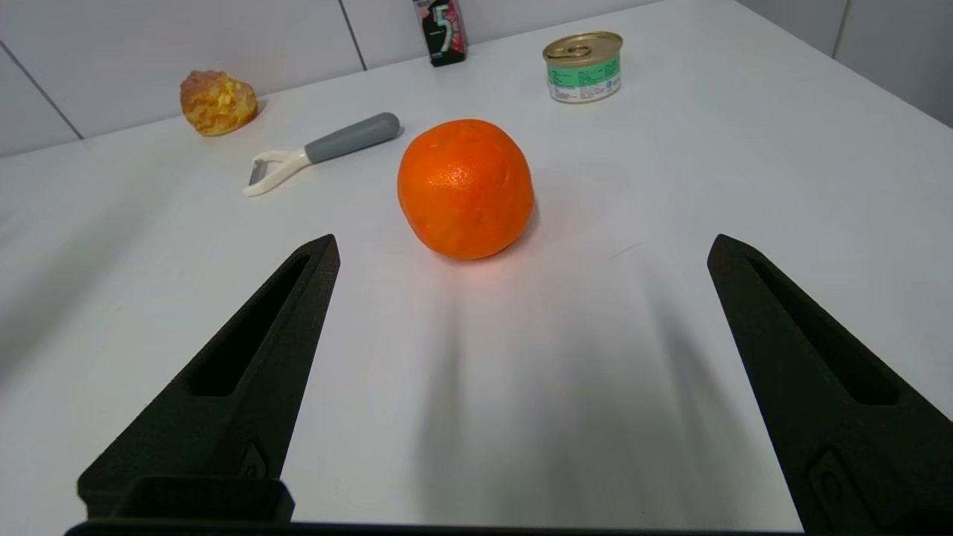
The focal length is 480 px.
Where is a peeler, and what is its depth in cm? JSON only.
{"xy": [372, 131], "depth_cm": 39.8}
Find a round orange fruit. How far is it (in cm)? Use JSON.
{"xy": [464, 187], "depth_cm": 23.2}
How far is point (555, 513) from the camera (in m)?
0.168
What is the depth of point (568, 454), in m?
0.183
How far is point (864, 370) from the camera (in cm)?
8.6
